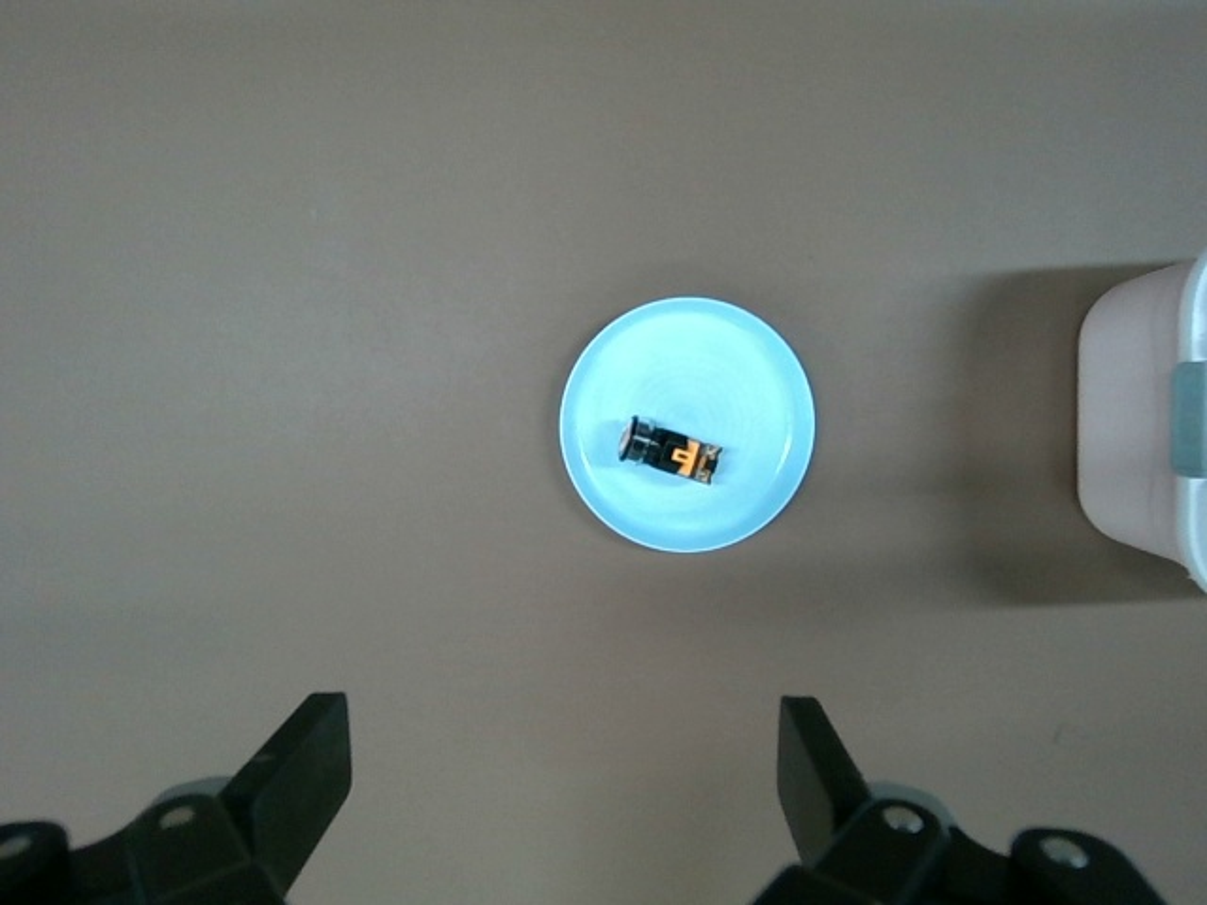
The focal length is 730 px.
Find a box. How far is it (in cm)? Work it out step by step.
Pixel: (1149, 425)
Edges: (1140, 278), (1140, 549)
Span in the image = 549 - 278 = 271 px
Real span: about 18.4 cm
Depth = focal length * real span / span in the image = 730 * 18.4 / 271 = 49.6 cm
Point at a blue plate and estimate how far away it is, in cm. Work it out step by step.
Pixel: (689, 425)
Edges: (559, 425), (815, 425)
Span in the image = 815 - 559 = 256 px
Real span: about 18.8 cm
Depth = focal length * real span / span in the image = 730 * 18.8 / 256 = 53.6 cm
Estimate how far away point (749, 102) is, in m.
0.534
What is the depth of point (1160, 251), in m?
0.547
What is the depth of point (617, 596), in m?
0.561
